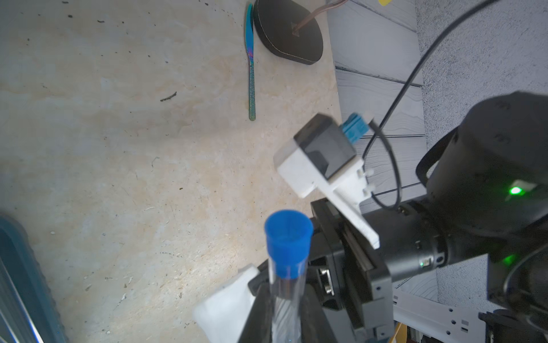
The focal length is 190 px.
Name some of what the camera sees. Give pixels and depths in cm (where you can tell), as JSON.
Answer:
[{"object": "blue cap", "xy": [288, 237]}, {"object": "teal knife", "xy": [251, 75], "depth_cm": 40.5}]

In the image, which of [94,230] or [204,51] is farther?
[204,51]

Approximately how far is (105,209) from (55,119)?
11.4cm

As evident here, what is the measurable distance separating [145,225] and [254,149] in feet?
0.761

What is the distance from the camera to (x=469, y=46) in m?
0.450

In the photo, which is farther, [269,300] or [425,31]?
[425,31]

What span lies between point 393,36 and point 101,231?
2.529 ft

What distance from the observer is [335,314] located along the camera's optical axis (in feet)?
0.489

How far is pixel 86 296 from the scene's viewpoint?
245 mm

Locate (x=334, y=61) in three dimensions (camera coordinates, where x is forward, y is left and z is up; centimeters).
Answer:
(66.5, -19.0, 39.3)

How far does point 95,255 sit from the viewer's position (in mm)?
250

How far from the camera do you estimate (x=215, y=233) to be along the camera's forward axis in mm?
358

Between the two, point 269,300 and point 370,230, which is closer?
point 269,300

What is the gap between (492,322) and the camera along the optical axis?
277mm

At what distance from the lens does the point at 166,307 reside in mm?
305

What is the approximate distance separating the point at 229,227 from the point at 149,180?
0.159 metres

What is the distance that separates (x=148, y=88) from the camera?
289 millimetres

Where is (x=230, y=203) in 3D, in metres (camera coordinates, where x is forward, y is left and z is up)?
(0.377, 0.098, -0.041)
